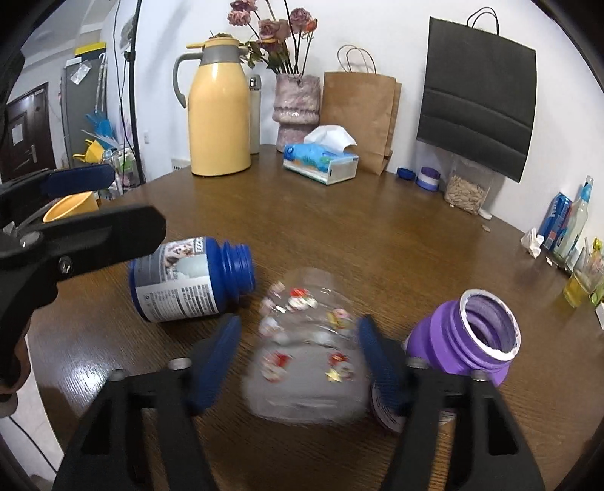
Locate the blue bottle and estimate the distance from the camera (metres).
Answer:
(189, 280), 0.148 metres

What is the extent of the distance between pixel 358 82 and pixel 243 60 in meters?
0.399

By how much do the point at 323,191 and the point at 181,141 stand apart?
1.040 meters

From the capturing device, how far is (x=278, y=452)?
10.7 cm

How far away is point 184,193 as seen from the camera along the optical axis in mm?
383

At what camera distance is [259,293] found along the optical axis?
0.214 metres

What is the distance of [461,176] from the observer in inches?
16.07

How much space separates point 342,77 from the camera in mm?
467

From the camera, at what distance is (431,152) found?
0.495 m

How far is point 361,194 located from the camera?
0.420 m

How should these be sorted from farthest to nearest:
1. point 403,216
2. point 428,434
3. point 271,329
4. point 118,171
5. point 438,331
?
point 118,171
point 403,216
point 271,329
point 438,331
point 428,434

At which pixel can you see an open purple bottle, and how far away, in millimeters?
[468,340], 73 millimeters

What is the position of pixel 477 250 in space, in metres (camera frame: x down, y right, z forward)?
(-0.009, 0.303, 0.307)

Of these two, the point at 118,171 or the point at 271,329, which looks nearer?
the point at 271,329

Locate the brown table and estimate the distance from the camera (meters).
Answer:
(378, 242), 0.296 meters

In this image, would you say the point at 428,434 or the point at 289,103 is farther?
the point at 289,103

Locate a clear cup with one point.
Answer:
(308, 351)

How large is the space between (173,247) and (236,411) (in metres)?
0.127

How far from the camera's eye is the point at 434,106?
345mm

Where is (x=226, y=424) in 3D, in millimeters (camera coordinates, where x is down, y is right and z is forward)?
(111, -48, 119)

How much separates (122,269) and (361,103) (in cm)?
60.3
